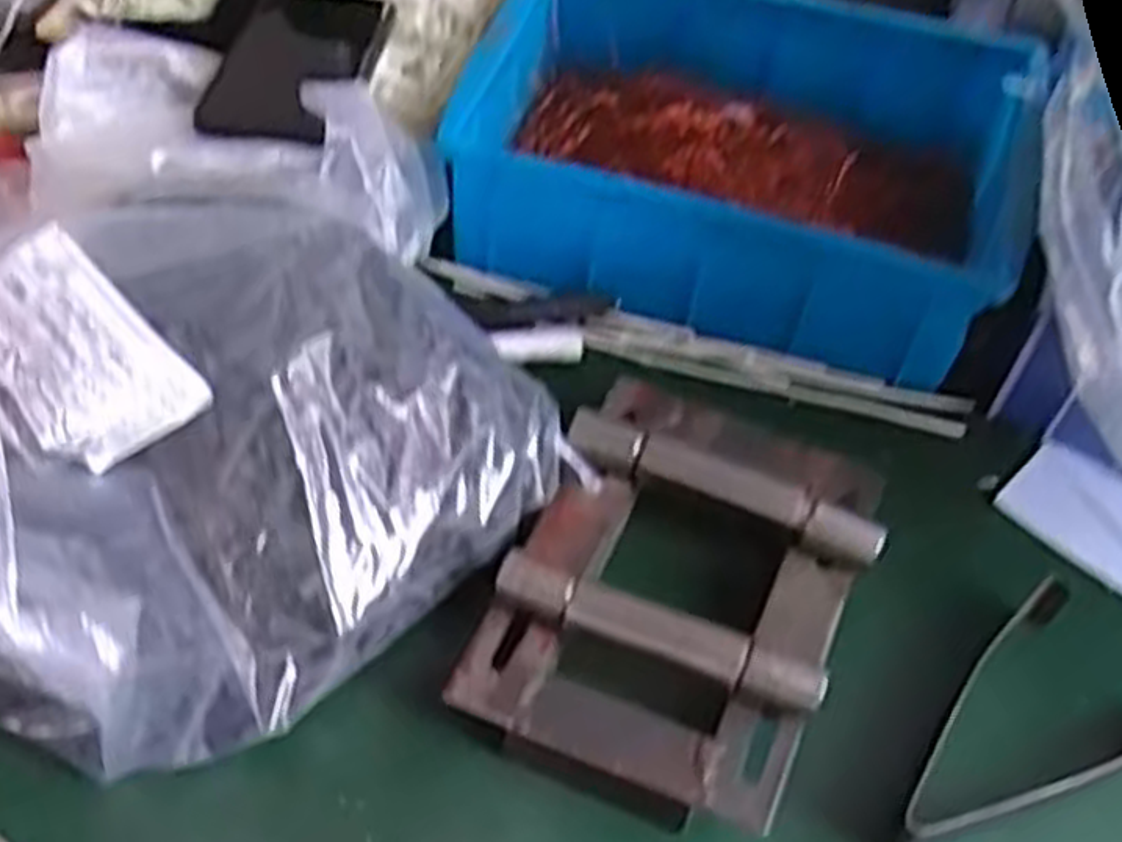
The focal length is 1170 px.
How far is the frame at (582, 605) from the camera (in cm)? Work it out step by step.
Endpoints: (744, 420), (601, 780)
Actual size ≈ 16.5 cm
Size in pixels = √((744 - 601)² + (780 - 420)²) = 387 px
Depth = focal length × actual size / size in pixels = 1170 × 16.5 / 387 = 49.9 cm
